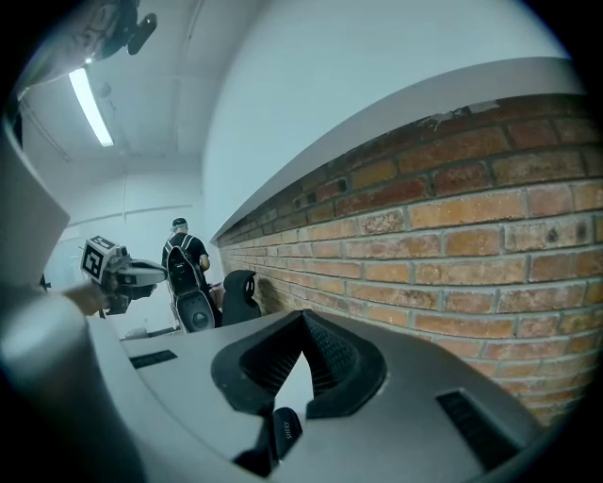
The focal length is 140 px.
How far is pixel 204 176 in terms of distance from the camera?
168.8 centimetres

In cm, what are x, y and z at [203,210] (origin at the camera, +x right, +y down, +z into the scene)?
(-177.3, -55.8, 221.0)

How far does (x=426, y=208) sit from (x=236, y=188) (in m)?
0.695

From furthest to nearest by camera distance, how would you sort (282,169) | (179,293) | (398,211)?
(179,293)
(282,169)
(398,211)

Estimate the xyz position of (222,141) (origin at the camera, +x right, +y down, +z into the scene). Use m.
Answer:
(-0.526, -0.667, 0.752)

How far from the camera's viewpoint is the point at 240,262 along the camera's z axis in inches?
49.16

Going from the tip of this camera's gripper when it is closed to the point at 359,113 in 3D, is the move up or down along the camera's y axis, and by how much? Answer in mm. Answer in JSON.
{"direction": "up", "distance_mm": 247}

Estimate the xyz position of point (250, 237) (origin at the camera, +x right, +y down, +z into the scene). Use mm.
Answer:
(-361, -33, 947)

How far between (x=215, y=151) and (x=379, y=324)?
1514 mm

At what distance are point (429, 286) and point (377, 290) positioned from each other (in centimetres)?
12.5

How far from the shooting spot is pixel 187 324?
1073mm

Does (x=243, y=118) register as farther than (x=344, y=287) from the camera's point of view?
Yes

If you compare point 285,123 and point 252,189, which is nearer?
point 285,123

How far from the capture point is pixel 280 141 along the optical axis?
30.4 cm

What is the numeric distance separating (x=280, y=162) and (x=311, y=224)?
0.734 feet

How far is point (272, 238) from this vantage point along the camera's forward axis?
0.698 metres

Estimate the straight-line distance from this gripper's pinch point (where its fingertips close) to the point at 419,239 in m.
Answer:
0.288

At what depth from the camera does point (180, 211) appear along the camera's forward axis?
1.981m

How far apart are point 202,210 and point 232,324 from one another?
2255 millimetres

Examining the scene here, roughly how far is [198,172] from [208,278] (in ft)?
6.394

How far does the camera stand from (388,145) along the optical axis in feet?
0.823

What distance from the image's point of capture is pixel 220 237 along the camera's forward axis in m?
1.988

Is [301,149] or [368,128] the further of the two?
[301,149]

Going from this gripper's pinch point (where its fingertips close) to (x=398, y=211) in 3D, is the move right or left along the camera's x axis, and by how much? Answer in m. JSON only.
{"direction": "right", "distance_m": 0.212}

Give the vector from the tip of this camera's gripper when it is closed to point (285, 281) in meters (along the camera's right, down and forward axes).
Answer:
(-0.078, 0.138, 0.565)

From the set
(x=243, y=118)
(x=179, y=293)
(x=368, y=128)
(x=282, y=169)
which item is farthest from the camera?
(x=179, y=293)

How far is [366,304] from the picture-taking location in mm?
359
